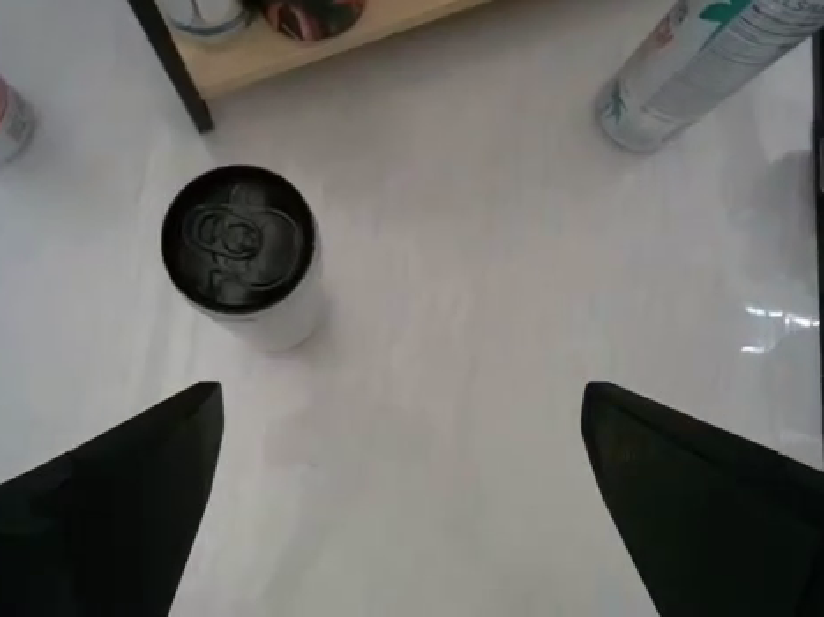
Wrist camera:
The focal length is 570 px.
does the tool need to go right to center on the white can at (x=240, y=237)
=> no
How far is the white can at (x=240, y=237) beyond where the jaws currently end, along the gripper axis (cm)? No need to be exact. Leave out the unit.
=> 10
